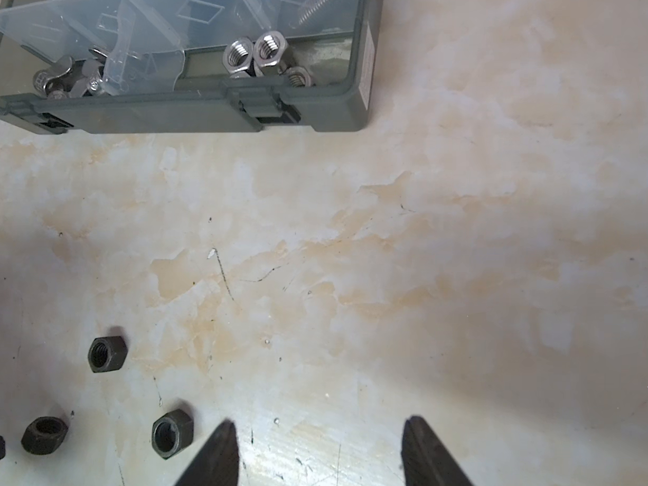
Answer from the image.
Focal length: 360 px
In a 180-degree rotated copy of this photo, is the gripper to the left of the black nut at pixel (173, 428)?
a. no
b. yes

b

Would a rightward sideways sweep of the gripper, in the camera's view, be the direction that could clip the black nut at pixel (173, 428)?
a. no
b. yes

a

